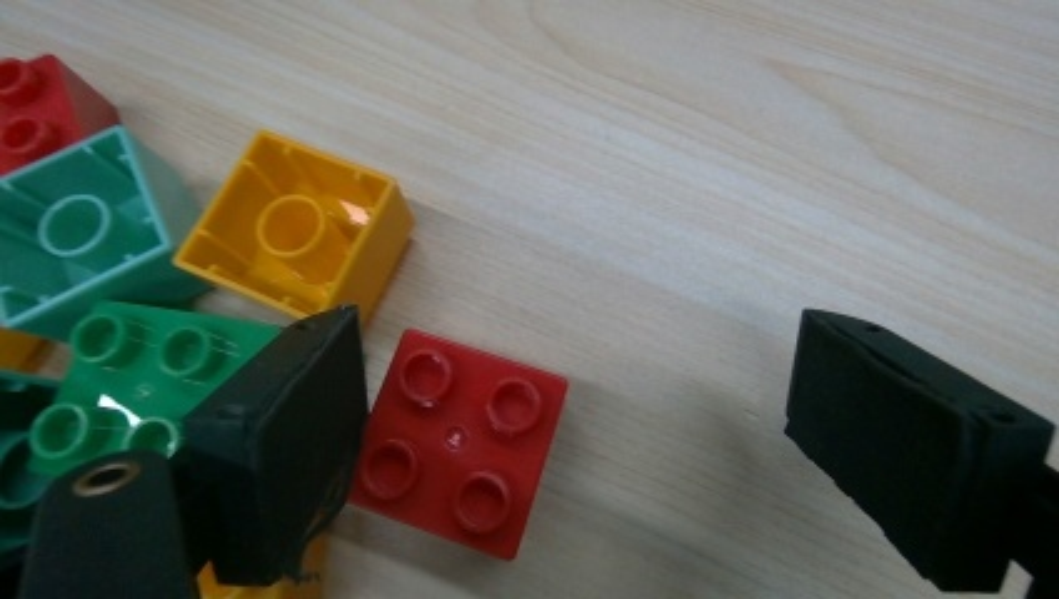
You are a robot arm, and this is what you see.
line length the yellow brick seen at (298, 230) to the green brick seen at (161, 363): 0.03m
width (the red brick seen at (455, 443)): 0.03m
